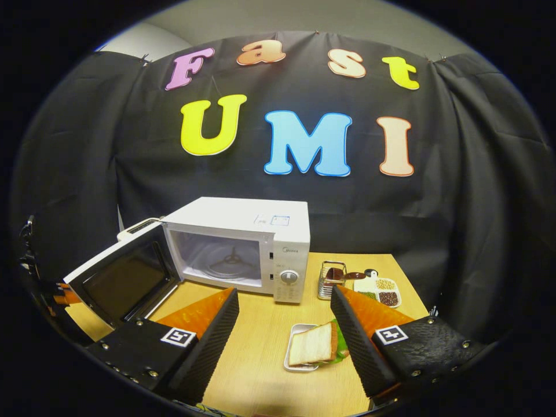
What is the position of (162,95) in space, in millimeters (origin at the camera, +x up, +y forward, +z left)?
(647, 621, 586)

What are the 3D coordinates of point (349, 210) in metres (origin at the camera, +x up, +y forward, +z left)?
(-0.009, 0.745, -0.303)

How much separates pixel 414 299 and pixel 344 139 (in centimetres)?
74.8

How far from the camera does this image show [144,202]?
2.485 feet

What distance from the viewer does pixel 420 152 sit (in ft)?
2.063

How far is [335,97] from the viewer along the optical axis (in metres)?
0.633

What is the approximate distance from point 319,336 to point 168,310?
43.9cm

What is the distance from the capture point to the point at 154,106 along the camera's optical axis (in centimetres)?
63.1

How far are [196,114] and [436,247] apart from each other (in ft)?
4.472

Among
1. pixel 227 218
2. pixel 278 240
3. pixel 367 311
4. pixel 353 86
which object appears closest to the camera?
pixel 367 311

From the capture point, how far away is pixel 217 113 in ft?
2.212

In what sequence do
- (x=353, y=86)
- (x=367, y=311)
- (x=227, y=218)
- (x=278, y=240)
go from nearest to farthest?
1. (x=367, y=311)
2. (x=278, y=240)
3. (x=227, y=218)
4. (x=353, y=86)

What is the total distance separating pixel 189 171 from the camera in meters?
0.739

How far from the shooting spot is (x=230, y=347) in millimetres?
313

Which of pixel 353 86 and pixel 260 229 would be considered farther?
pixel 353 86

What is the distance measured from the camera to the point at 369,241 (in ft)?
2.486

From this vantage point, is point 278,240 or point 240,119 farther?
point 240,119

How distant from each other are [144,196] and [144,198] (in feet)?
0.033

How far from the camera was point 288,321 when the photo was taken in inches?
16.33

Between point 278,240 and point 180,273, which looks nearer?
point 278,240

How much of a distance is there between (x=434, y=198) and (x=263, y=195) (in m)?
0.805

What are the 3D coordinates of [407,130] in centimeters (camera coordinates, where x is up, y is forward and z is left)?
(41.2, 61.8, -58.5)

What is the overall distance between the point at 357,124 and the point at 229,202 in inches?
24.98
